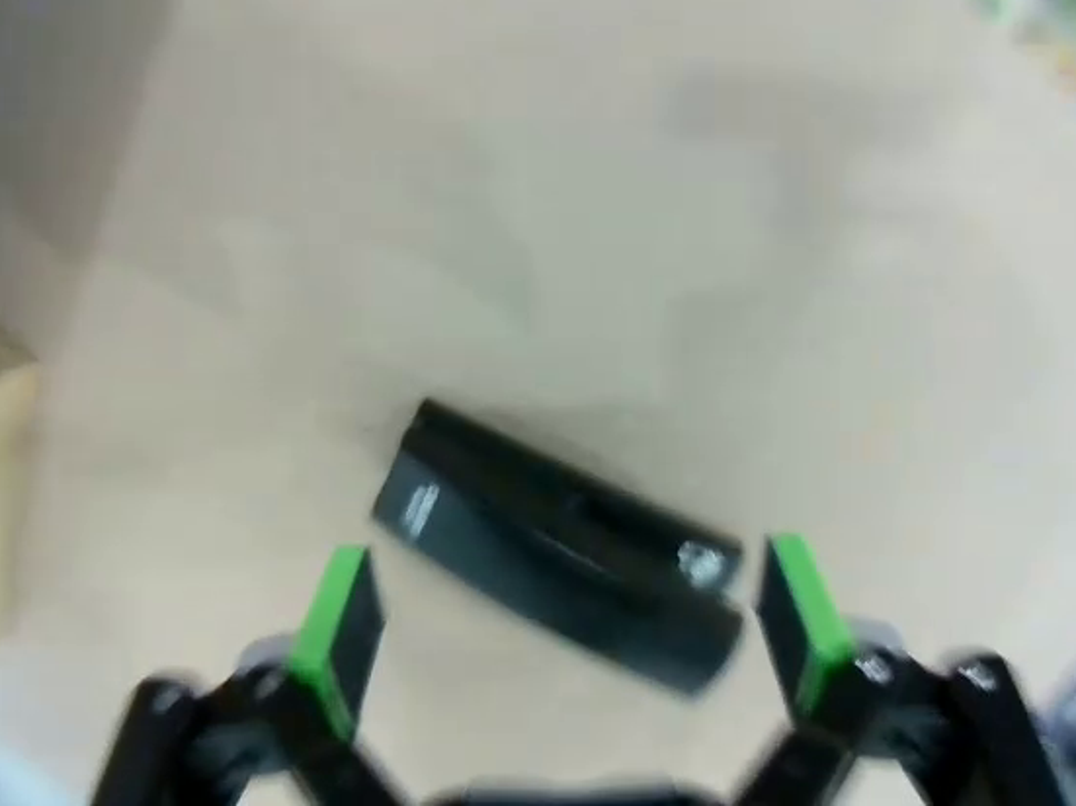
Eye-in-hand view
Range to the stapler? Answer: The stapler sits about 18.4 cm away.
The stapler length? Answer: Around 10.8 cm, longest side.
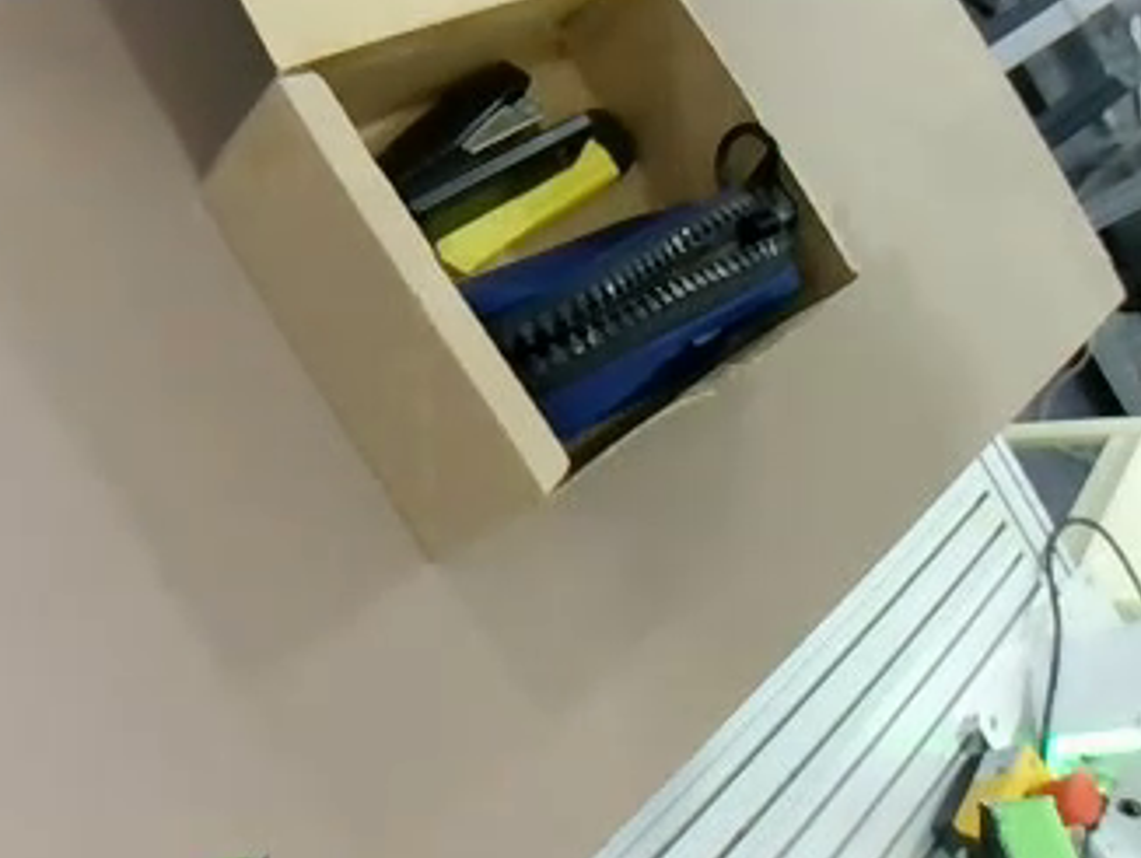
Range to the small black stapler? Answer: The small black stapler sits about 56.1 cm away.
